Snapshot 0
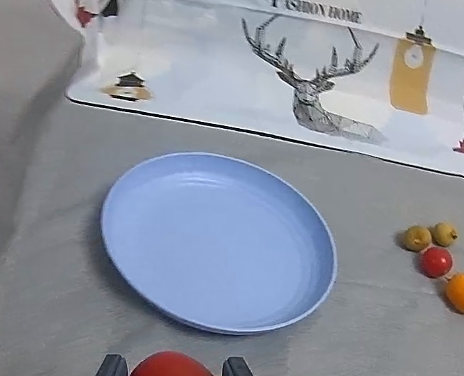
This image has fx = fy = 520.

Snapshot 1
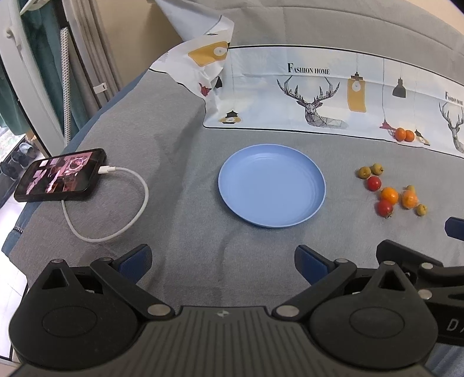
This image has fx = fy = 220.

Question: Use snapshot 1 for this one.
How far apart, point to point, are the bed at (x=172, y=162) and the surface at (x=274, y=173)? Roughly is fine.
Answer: That's roughly 19 centimetres.

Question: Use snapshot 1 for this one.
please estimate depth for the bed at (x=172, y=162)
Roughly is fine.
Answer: It's 36 centimetres away.

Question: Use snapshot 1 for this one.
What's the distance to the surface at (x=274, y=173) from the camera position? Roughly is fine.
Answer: It's roughly 42 centimetres from the lens.

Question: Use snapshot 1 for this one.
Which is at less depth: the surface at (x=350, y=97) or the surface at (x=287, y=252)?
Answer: Pretty sure it's the surface at (x=287, y=252).

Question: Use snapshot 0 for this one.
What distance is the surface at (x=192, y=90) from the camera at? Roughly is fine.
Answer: It's 63 centimetres away.

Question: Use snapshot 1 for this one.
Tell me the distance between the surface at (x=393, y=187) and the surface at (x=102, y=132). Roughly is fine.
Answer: They're about 56 centimetres apart.

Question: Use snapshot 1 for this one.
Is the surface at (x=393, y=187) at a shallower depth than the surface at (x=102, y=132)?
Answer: no

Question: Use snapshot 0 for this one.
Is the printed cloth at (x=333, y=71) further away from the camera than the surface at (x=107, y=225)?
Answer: yes

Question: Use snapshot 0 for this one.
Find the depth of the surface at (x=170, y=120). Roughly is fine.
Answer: Maybe 57 centimetres.

